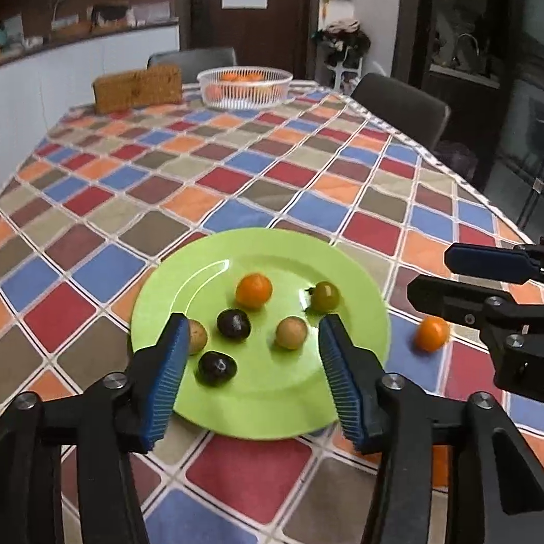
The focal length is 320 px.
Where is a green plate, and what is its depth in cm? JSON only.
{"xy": [276, 396], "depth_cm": 21.3}
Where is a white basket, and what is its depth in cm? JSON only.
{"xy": [267, 92], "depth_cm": 77.7}
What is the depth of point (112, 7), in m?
1.453
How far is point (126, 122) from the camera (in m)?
0.710
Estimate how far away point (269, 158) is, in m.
0.536
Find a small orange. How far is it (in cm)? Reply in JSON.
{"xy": [253, 293], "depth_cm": 26.8}
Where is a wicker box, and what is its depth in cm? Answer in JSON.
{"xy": [158, 85], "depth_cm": 78.3}
